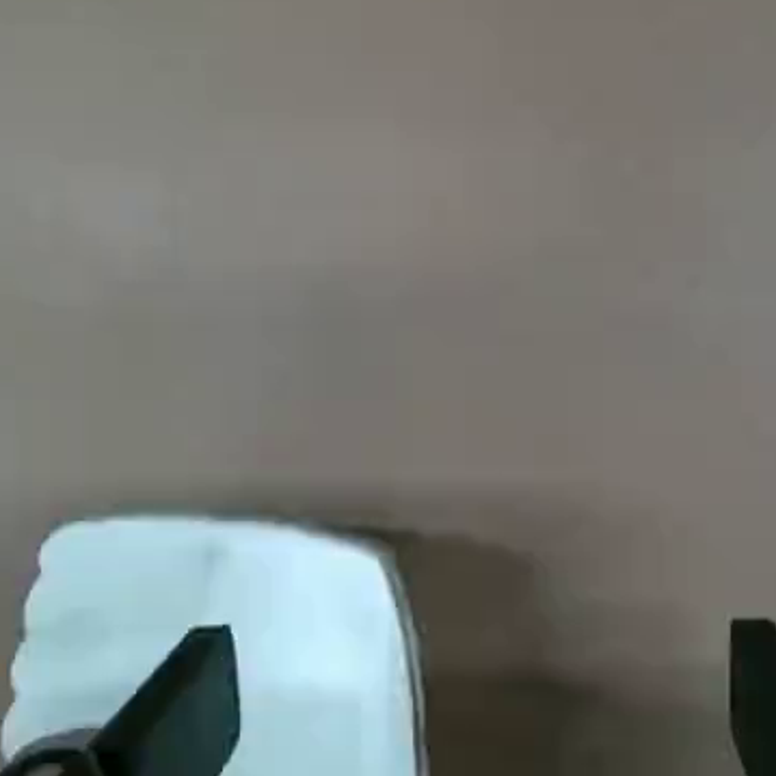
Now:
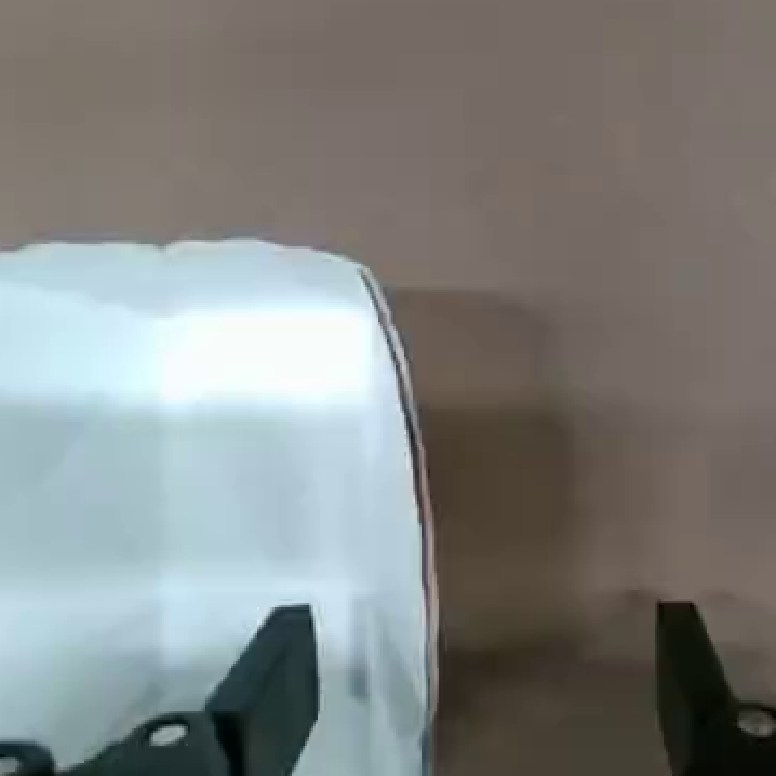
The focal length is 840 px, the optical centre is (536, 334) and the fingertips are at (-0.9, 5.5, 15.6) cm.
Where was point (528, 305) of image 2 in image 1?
[533, 553]
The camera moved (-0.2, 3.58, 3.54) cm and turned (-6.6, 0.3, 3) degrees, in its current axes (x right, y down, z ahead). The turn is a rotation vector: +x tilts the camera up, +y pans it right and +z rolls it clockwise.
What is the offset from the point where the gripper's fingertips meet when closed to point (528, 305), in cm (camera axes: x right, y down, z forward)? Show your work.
In image 1: (533, 553)
Lens distortion: small
Without the rotation = (533, 553) rotated by (6.6, -0.3, -3) degrees = (537, 452)
Parallax in y = 452 − 305 = 147 px
Pixels from centre = 452 − 334 = 118 px
Depth = (focal length × move down − pixels from centre × move ahead) ÷ parallax = (840 × 3.58 − 118 × 3.54) ÷ 147 = (3007.2 − 417.72) ÷ 147 = 2589.48 ÷ 147 = 17.6 cm
Right of the camera = (x − centre x) × depth ÷ focal length = (528 − 536) × 17.6 ÷ 840 = -0.2 cm
Down from the camera = (y − centre y) × depth ÷ focal length = (305 − 334) × 17.6 ÷ 840 = -0.6 cm
From the fingertips = (right, down, depth) − fingertips = (-0.2, -0.6, 17.6) − (-0.9, 5.5, 15.6) = (0.7, -6.1, 2.0) cm
Between the fingers? no
